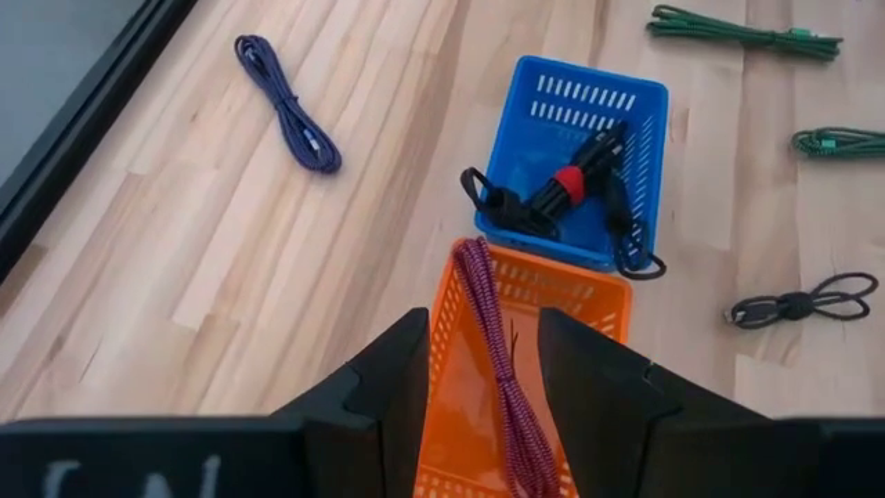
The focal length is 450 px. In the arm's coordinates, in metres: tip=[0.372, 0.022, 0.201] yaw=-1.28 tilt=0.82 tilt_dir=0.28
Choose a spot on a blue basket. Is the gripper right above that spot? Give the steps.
Blue basket: at (629, 118)
Spot straight below the gripper: (458, 423)
Gap right in the picture ~ 0.138 m
Gap up in the picture ~ 0.225 m
Picture right, in the arm's axes = (cos(yaw), sin(yaw)) = (cos(-1.28), sin(-1.28)) = (0.287, -0.958)
Picture up, in the arm's axes = (-sin(yaw), cos(yaw)) = (0.958, 0.287)
Move = gap right * picture right + gap up * picture up = 0.138 * (0.287, -0.958) + 0.225 * (0.958, 0.287) = (0.255, -0.068) m
Goal = tip + move = (0.372, 0.022) + (0.255, -0.068) = (0.627, -0.046) m
Distance to move = sqrt(0.255**2 + (-0.068)**2) = 0.264 m
Lined up (within 0.02 m)? 0.264 >= 0.02, so no
